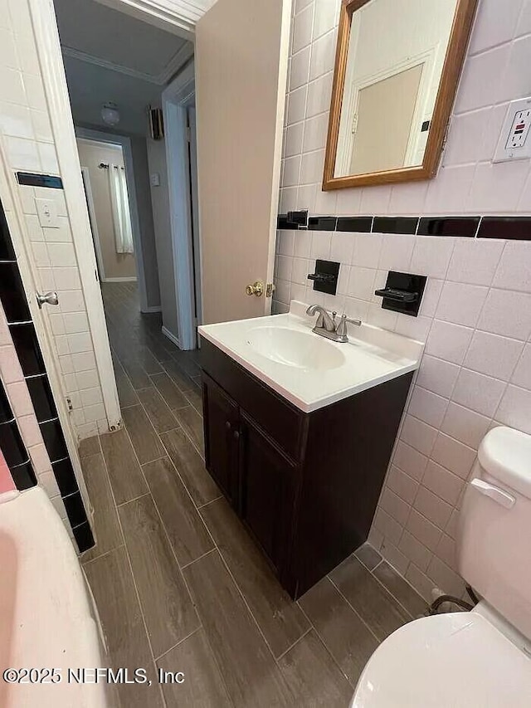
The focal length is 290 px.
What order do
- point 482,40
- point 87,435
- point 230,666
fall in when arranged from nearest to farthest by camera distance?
1. point 482,40
2. point 230,666
3. point 87,435

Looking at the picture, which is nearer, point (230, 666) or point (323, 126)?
point (230, 666)

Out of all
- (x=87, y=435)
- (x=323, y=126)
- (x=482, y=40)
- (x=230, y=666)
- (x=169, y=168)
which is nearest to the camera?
(x=482, y=40)

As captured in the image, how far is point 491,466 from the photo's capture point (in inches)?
25.9

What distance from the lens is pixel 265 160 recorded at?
1.14 metres

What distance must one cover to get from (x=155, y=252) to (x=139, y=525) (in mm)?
3260

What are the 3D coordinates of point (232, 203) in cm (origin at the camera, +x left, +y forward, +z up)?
(16, 137, 71)

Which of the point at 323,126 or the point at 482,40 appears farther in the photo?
the point at 323,126

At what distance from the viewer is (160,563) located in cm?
112

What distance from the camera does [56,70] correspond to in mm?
1156

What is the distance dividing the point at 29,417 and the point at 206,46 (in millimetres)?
1707

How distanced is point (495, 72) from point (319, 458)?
1.00m

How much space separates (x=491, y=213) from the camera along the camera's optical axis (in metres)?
0.71

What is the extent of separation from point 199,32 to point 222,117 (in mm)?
418

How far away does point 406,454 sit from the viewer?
1.01 m

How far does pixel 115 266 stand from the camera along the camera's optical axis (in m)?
5.70

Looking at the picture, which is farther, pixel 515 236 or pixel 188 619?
pixel 188 619

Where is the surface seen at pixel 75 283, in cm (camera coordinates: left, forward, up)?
(94, 143, 35)

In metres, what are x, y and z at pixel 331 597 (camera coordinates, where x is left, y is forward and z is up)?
(-0.24, 1.06, -0.89)

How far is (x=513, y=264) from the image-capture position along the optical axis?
69 cm

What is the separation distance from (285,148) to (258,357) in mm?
931

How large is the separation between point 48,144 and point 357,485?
1836mm

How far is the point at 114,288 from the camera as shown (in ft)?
17.4
